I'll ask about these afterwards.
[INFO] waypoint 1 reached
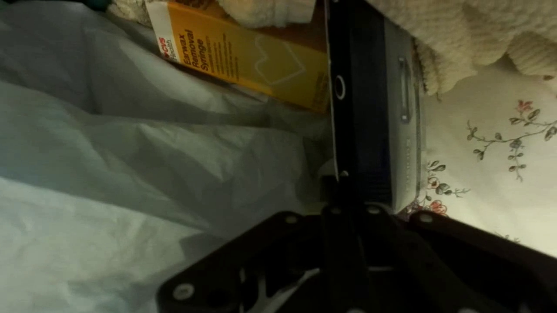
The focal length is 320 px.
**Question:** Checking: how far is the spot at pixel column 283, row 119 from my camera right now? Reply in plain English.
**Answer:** It's 0.223 m away.

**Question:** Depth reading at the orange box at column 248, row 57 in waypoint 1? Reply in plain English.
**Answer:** About 0.195 m.

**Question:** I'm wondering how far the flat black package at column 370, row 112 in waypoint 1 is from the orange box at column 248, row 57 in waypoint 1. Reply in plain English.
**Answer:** Around 0.088 m, point to point.

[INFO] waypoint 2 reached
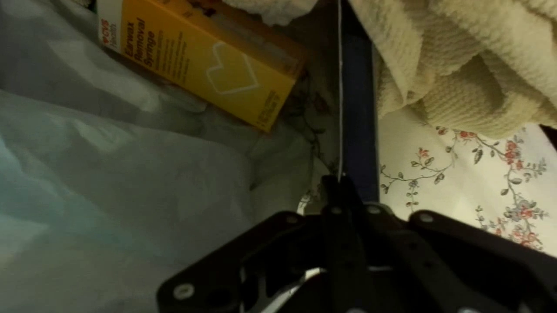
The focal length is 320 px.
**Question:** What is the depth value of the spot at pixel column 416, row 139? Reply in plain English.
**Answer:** Its depth is about 0.289 m.

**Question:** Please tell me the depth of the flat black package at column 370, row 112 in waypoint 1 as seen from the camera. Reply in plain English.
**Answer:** 0.147 m from the camera.

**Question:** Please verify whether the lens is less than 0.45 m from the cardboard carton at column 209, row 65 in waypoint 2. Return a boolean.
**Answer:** True

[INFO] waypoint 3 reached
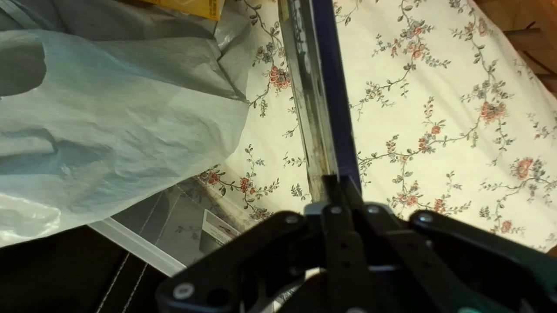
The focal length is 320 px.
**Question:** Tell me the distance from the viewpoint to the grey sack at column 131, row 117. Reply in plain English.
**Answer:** Approximately 0.255 m.

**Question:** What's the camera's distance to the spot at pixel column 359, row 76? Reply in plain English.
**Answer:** It's about 0.446 m away.

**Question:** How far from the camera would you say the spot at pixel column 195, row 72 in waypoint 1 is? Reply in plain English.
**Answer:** Maybe 0.223 m.

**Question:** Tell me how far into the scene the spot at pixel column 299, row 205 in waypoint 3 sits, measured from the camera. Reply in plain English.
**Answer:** Around 0.500 m.

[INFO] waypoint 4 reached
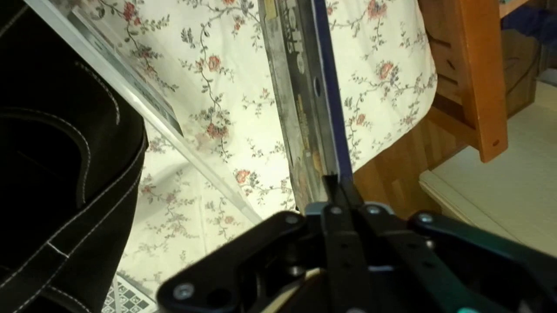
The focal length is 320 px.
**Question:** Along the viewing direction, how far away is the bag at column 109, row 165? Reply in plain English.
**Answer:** The bag at column 109, row 165 sits about 0.381 m away.

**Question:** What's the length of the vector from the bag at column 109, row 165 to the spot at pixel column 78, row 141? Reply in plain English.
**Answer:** Close to 0.094 m.

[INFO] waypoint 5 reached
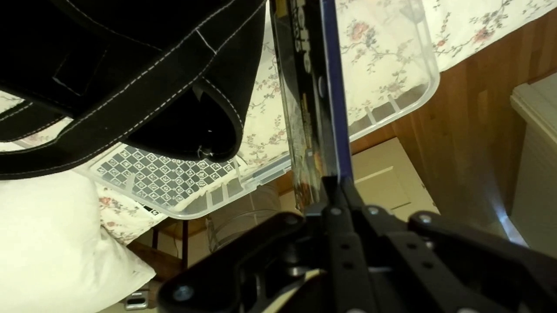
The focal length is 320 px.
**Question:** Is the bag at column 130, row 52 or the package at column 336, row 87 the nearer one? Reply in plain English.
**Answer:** It looks like the package is nearer.

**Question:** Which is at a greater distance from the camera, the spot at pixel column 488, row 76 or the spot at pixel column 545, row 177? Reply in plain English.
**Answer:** The spot at pixel column 545, row 177, it's more distant.

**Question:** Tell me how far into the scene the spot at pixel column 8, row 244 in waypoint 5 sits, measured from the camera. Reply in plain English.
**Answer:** The spot at pixel column 8, row 244 in waypoint 5 sits about 0.636 m away.

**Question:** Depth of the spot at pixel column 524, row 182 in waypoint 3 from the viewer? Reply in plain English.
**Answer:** Close to 0.527 m.

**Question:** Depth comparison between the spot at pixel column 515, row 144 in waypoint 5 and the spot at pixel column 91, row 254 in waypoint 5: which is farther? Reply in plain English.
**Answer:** The spot at pixel column 515, row 144 in waypoint 5, it's more distant.

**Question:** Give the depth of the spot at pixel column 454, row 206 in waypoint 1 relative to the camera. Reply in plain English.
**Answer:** Somewhere near 0.246 m.

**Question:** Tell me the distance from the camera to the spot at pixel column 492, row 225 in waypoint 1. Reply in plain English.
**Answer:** It's roughly 0.242 m from the lens.

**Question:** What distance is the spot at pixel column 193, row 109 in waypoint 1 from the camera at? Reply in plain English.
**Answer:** 0.207 m, roughly.

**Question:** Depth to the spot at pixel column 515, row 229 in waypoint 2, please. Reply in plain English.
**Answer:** Estimated at 0.300 m.

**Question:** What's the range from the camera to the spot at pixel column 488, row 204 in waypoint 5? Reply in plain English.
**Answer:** Somewhere near 3.093 m.

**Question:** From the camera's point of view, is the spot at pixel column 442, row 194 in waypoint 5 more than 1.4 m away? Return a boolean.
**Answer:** True

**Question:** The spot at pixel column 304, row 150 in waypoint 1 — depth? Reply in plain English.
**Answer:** Roughly 0.203 m.

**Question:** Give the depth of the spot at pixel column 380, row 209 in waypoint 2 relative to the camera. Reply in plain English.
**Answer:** It's about 0.129 m away.

